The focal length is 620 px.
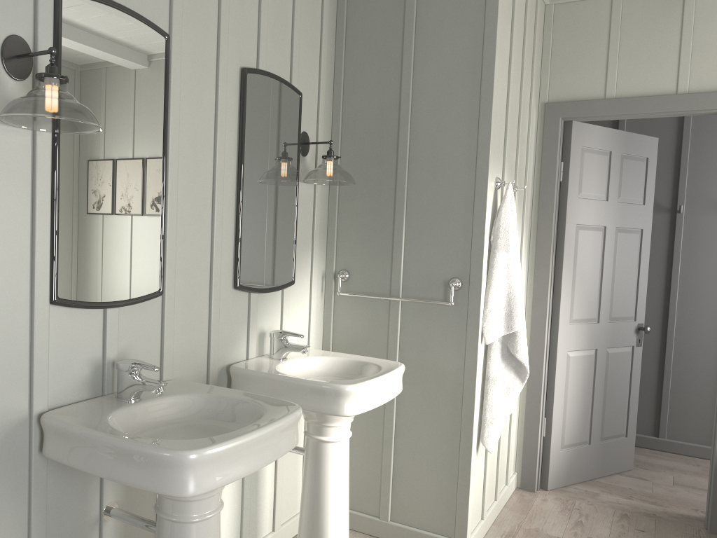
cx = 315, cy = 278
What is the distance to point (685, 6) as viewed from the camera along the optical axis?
3.10 m

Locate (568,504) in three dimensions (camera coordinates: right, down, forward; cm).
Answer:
(139, 123, 339)

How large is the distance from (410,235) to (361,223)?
253mm

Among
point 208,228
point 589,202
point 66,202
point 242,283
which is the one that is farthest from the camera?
point 589,202

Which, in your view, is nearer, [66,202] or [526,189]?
[66,202]

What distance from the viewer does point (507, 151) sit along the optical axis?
2853mm

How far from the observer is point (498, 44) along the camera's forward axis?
8.49 feet

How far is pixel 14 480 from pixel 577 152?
316 cm

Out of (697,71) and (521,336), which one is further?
(697,71)

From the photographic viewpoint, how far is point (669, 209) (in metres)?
4.31

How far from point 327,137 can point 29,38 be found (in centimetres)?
157

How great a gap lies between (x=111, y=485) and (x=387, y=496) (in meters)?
1.43

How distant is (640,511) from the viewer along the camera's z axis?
131 inches

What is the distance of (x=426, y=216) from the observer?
275 centimetres

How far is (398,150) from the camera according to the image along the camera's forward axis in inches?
111

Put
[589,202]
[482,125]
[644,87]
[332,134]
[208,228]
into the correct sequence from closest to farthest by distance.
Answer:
[208,228], [482,125], [332,134], [644,87], [589,202]

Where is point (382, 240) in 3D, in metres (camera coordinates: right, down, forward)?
(0.31, -0.18, 2.86)

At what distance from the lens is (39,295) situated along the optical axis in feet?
5.34

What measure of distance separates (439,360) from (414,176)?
32.5 inches

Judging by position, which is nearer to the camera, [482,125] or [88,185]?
[88,185]

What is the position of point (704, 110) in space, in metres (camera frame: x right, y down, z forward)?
(1.94, -0.84, 3.08)

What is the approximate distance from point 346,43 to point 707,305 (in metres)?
3.12

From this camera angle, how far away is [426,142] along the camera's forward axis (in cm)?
274
